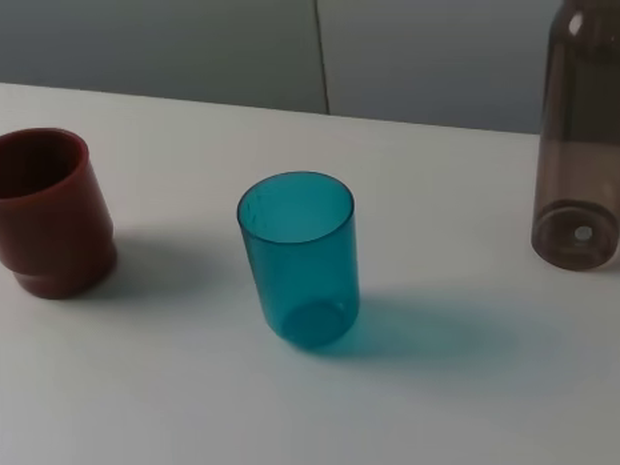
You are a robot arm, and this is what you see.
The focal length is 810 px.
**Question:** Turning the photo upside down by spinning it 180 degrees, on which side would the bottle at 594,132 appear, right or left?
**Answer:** left

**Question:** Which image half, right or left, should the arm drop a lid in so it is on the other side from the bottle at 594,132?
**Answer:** left

